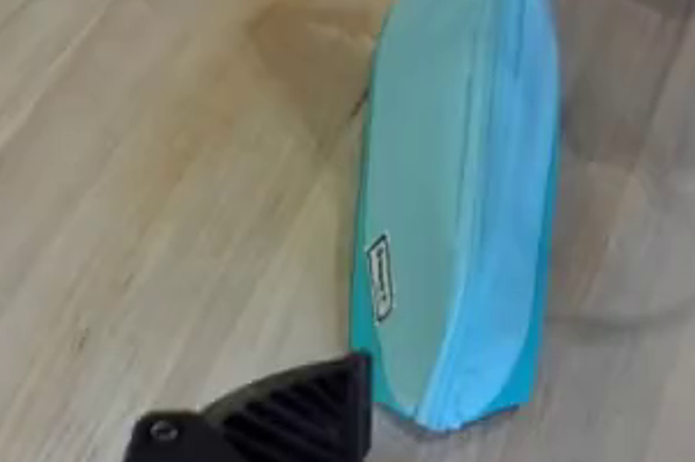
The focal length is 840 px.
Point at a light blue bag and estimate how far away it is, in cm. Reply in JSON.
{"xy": [465, 77], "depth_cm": 30.7}
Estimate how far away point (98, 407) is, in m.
0.34
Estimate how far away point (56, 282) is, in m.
0.36
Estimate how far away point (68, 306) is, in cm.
36.1
